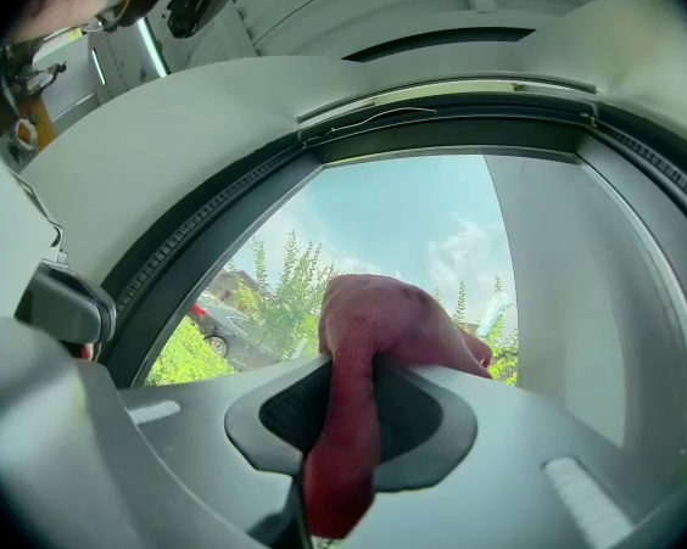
Looking at this photo, what's the depth of the cloth at column 363, row 348? Round it.
4 inches
Is the distance from the camera to pixel column 253, row 213 smaller than the distance from the camera to pixel column 300, row 166?
A. No
B. Yes
B. Yes
What's the distance between pixel column 338, row 336 and pixel column 312, row 123?
A. 23 inches
B. 40 inches
A. 23 inches
Looking at this photo, what's the depth of pixel column 386, row 149?
A. 121 inches
B. 60 inches
C. 30 inches
D. 15 inches
D. 15 inches
Please tell me the depth of pixel column 316, row 141 as seen from the camera.
A. 54 inches
B. 30 inches
C. 16 inches
C. 16 inches
Does pixel column 338, row 336 or pixel column 381, row 149 sit farther from the camera?
A. pixel column 381, row 149
B. pixel column 338, row 336
A. pixel column 381, row 149
Distance between pixel column 253, row 213 and the cloth at column 363, row 348 please
A. 7 inches
B. 3 inches
C. 15 inches
C. 15 inches
